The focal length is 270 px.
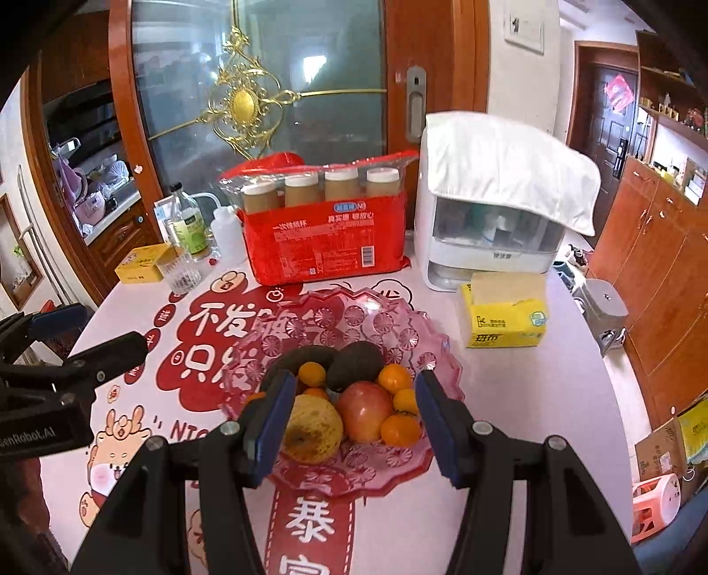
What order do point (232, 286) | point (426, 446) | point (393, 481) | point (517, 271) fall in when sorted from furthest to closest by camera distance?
point (232, 286)
point (517, 271)
point (426, 446)
point (393, 481)

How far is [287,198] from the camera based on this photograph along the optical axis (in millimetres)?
391

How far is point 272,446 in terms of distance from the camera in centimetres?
7.8

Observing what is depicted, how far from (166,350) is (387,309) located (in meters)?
0.383

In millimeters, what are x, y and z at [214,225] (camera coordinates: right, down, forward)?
(-284, -160, 480)

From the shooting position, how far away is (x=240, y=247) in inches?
20.87

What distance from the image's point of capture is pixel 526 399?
305 millimetres

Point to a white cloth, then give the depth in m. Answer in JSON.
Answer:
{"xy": [503, 163], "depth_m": 0.273}

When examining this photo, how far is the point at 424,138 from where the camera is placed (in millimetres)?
325

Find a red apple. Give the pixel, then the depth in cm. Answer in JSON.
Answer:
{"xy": [363, 410], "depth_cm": 26.0}

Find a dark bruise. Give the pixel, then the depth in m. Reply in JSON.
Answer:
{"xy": [312, 431], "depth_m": 0.221}

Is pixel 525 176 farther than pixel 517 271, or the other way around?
pixel 517 271

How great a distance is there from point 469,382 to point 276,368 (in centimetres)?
25.3

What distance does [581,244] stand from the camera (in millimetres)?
1829

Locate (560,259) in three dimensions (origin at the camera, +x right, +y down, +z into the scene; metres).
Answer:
(1.623, -0.356, 1.658)

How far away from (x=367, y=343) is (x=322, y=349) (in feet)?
0.194

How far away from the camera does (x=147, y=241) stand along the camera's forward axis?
50.24 inches

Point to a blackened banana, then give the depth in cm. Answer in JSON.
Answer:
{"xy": [305, 356], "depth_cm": 32.7}

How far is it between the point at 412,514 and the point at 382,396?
0.472 feet

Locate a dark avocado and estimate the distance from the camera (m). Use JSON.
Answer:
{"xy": [355, 366], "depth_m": 0.305}

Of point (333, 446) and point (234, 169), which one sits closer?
point (333, 446)

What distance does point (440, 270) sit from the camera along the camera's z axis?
16.48 inches

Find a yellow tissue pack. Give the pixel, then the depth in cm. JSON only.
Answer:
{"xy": [504, 316], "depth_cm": 34.4}
